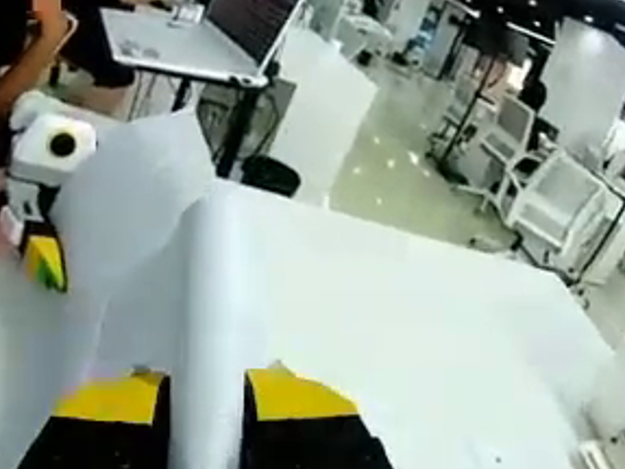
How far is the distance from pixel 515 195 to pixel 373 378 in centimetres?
254.0

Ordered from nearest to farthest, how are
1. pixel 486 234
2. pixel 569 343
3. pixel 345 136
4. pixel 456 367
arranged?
pixel 456 367 < pixel 569 343 < pixel 345 136 < pixel 486 234

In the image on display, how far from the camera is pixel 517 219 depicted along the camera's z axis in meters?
2.632

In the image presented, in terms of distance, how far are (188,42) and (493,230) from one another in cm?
345.1

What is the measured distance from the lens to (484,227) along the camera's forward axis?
3665mm

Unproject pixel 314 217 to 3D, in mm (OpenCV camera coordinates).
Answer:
(4, -28, 748)

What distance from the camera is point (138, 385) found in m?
0.091

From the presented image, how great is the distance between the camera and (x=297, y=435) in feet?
0.283

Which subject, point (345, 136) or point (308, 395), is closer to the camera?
point (308, 395)

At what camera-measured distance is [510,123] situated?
11.378ft

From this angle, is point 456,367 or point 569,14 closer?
point 456,367

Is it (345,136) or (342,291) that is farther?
(345,136)

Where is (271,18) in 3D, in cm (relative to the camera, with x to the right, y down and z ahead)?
(-6.0, -36.7, 72.3)

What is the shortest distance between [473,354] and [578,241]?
313.1 cm

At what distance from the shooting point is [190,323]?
0.345 feet

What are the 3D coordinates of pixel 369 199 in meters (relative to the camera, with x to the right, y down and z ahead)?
(0.390, -0.229, 3.125)

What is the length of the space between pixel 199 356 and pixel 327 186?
233.0 centimetres

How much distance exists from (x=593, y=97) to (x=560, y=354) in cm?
556.2

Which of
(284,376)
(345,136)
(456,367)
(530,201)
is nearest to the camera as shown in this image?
(284,376)

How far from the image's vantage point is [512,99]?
11.349 feet

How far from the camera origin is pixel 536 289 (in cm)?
93.8

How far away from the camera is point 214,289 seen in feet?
0.377
